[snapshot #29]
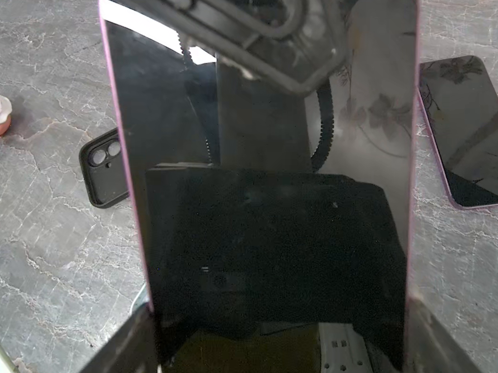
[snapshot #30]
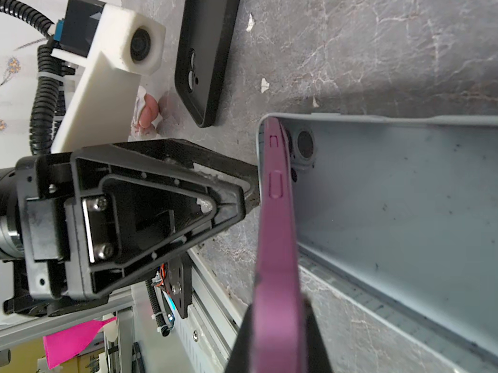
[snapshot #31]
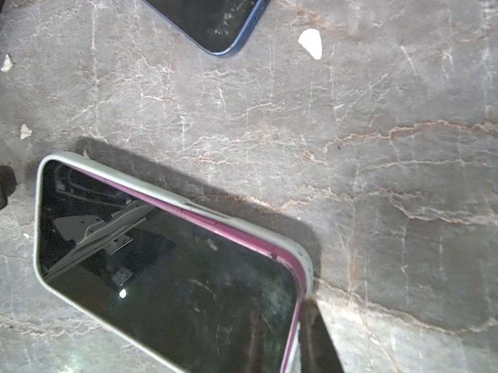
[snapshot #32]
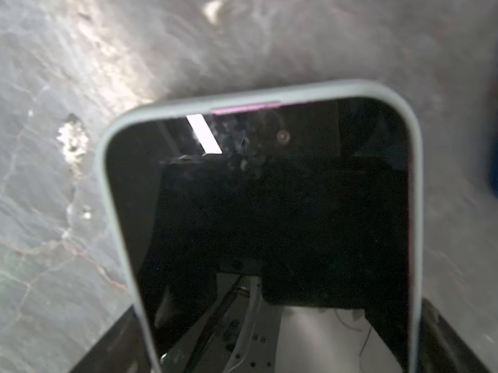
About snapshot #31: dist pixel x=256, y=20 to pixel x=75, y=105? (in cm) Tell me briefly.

About 11.6 cm, straight-line.

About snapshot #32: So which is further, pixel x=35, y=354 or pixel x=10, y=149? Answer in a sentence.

Pixel x=35, y=354 is farther.

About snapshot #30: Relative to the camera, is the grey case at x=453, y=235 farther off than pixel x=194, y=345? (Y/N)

N

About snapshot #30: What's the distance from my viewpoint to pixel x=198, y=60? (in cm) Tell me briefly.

Somewhere near 27.6 cm.

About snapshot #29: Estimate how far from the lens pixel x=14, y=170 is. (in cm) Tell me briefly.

Approximately 39.0 cm.

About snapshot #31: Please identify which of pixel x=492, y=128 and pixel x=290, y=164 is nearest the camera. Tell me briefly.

Pixel x=492, y=128.

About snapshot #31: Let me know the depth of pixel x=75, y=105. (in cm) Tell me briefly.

18.6 cm or so.

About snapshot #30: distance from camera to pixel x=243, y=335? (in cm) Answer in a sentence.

It's roughly 8.4 cm from the lens.

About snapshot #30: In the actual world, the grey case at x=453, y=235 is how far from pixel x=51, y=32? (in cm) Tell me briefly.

Around 23.6 cm.

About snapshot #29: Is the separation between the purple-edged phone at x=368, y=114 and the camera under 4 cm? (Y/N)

N

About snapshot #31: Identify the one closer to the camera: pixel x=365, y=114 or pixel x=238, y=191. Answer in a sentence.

I'd say pixel x=365, y=114.

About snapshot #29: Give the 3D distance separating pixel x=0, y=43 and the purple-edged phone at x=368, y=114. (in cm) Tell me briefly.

57.6 cm or so.

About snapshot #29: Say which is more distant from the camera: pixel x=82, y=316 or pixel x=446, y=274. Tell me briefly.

Pixel x=82, y=316, by depth.

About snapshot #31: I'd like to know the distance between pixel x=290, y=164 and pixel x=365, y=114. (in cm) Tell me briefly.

Somewhere around 3.7 cm.

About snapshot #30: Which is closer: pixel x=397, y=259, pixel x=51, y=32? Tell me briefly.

Pixel x=397, y=259, it seems.

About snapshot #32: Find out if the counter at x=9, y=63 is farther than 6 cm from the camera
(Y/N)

Y

